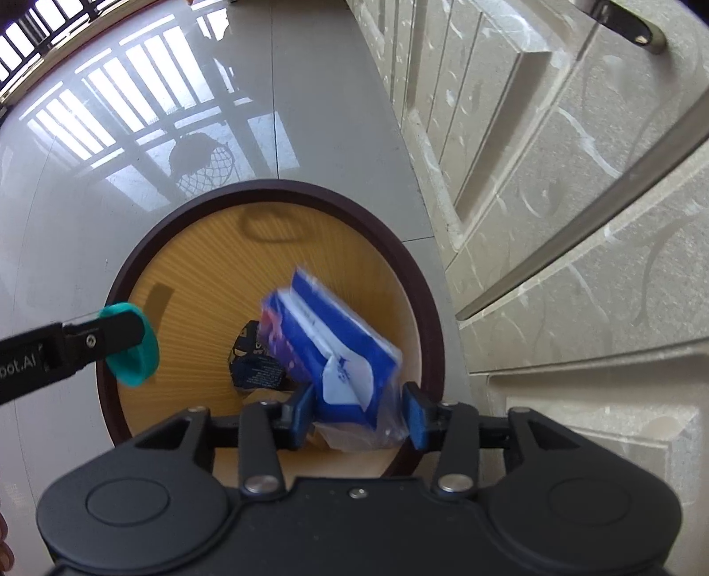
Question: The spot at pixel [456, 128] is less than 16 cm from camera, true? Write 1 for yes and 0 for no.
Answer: 0

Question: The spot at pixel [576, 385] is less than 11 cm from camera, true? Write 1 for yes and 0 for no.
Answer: 0

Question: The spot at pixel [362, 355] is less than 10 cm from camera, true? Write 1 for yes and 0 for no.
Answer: 0

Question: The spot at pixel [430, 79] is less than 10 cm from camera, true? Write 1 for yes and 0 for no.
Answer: 0

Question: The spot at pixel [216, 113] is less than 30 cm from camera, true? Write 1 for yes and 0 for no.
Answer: 0

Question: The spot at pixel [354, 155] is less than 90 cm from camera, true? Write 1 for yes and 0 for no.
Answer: 1

